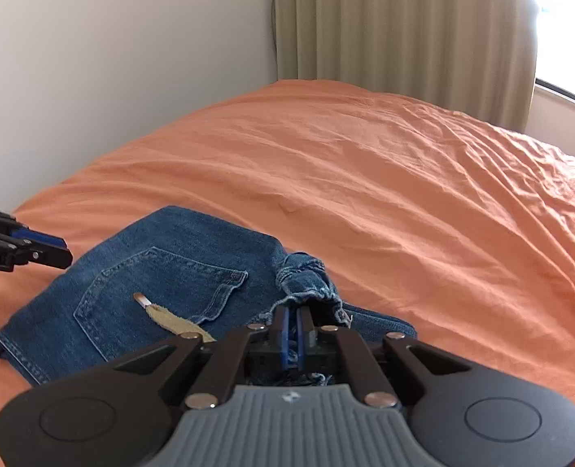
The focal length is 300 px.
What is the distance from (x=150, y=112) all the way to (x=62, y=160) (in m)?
0.42

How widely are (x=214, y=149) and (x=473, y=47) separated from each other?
1.36 metres

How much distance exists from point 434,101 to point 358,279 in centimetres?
140.9

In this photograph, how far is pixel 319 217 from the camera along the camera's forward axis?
36.9 cm

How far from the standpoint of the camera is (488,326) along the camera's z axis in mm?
249

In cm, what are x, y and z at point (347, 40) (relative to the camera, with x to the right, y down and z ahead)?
(32.0, -104.5, 139.2)

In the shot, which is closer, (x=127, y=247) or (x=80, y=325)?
(x=80, y=325)

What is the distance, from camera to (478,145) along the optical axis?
0.60 metres

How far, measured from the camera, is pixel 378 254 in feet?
1.07

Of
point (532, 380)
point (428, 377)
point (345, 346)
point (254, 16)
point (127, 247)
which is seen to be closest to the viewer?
point (428, 377)

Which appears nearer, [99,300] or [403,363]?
[403,363]

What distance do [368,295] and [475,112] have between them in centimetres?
143.0

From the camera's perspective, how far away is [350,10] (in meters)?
1.28

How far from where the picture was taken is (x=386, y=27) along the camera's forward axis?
4.059ft

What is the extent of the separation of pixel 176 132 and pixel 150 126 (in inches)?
25.13

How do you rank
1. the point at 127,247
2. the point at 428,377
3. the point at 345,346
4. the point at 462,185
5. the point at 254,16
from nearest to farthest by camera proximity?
the point at 428,377
the point at 345,346
the point at 127,247
the point at 462,185
the point at 254,16

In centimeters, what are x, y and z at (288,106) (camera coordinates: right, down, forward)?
(0.2, -32.8, 74.6)

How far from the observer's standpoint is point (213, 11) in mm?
1144

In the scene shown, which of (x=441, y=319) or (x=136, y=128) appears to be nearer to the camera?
(x=441, y=319)

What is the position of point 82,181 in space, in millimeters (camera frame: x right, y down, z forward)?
(-388, -101, 479)

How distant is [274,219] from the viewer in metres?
0.38

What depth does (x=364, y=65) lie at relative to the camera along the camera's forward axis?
1433 mm

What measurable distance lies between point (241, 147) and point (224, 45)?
111.9 cm
